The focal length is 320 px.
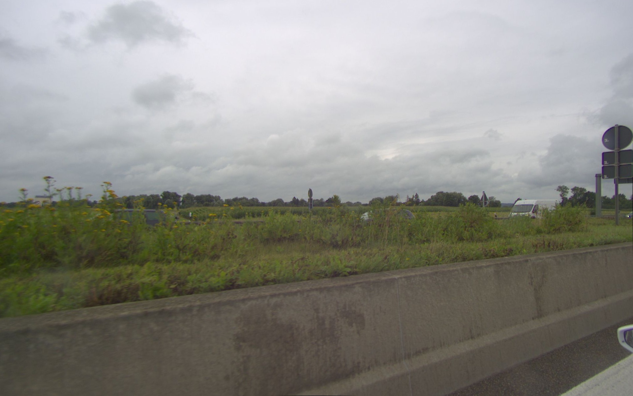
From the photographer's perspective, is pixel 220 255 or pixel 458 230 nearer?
pixel 220 255

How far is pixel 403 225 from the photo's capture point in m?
5.28

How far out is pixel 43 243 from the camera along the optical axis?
3020mm

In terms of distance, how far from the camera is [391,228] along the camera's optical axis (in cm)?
544

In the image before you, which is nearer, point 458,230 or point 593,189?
point 458,230

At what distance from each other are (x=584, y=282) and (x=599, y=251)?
2.08 ft

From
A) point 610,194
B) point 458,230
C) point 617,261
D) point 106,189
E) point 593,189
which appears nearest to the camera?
point 106,189

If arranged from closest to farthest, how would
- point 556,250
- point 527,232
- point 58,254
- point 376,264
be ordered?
point 376,264 → point 58,254 → point 556,250 → point 527,232

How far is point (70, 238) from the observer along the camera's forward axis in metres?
3.18

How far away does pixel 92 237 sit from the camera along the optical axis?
302 cm

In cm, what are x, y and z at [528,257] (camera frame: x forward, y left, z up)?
(352, -228, -59)

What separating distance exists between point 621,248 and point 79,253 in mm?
6914

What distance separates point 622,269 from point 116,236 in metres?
6.49

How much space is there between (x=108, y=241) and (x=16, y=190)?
109cm

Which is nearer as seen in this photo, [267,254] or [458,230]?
[267,254]

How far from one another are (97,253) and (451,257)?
3515 millimetres

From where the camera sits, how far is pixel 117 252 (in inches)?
123

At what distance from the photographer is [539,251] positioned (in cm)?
385

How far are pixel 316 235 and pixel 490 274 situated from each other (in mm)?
2079

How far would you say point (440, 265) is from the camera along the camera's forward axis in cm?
291

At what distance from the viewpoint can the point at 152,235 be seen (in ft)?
12.4

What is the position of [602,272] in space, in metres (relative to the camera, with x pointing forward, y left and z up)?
(4.33, -3.78, -0.93)

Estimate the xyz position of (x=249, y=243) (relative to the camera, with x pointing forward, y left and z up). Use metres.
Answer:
(3.84, 0.82, -0.49)
